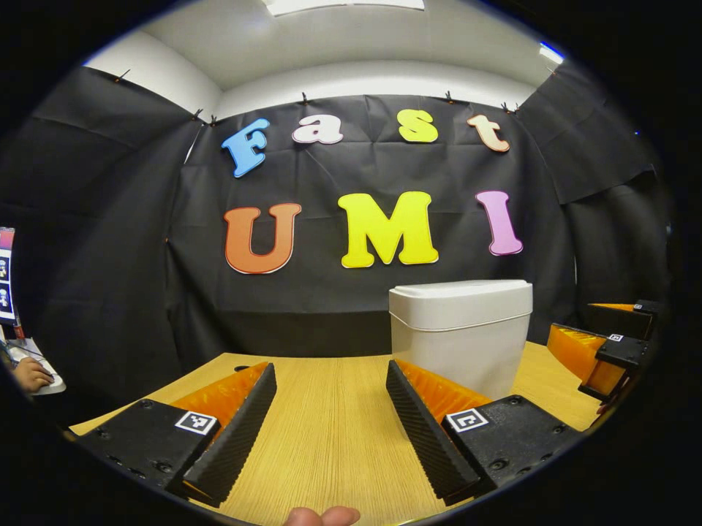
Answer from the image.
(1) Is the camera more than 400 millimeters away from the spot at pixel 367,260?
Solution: yep
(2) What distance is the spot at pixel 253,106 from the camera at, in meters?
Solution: 0.865 meters
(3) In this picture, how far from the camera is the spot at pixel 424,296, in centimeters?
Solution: 25.3 centimeters
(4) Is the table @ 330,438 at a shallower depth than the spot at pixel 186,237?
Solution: yep
